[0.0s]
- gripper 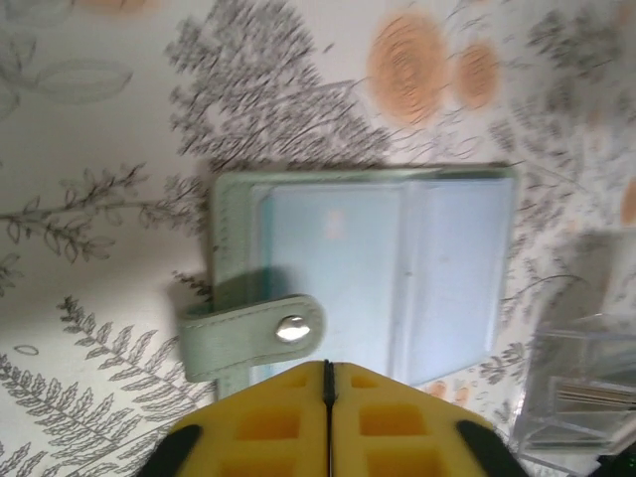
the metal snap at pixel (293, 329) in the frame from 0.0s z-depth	12 cm
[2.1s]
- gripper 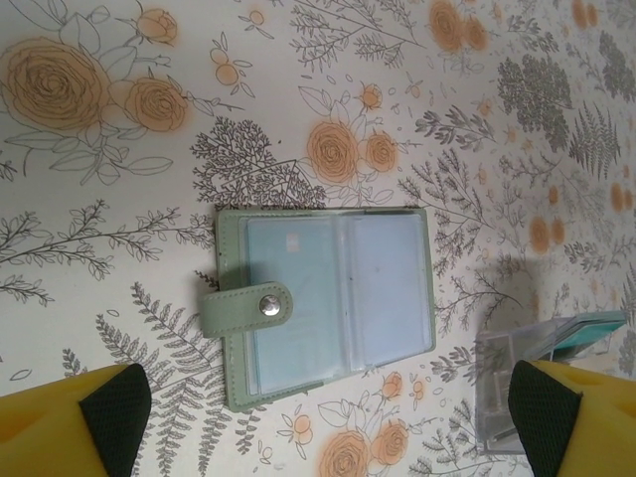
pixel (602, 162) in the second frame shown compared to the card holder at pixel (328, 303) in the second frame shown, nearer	The card holder at pixel (328, 303) in the second frame shown
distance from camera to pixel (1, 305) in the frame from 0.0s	9 cm
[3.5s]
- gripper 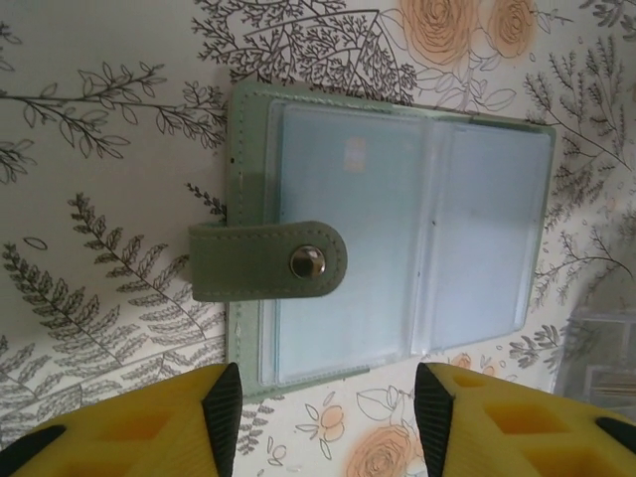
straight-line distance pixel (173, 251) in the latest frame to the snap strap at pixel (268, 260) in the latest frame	3 cm
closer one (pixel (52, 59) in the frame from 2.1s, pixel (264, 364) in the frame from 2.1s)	Pixel (52, 59) in the frame from 2.1s
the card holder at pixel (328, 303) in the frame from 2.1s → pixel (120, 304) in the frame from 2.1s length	11 cm
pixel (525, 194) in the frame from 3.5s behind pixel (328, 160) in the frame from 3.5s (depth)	6 cm
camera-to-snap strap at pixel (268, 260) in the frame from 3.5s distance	11 cm
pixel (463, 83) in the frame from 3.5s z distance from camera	16 cm
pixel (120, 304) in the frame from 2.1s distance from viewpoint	17 cm
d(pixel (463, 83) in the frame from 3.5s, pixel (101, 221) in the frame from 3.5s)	14 cm
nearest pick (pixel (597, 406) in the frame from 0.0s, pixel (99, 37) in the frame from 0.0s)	Pixel (99, 37) in the frame from 0.0s
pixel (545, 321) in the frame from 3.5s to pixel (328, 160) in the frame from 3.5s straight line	18 cm
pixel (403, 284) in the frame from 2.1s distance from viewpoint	26 cm
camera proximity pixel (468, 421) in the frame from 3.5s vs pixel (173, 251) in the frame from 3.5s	Pixel (468, 421) in the frame from 3.5s
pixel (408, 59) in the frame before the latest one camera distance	29 cm
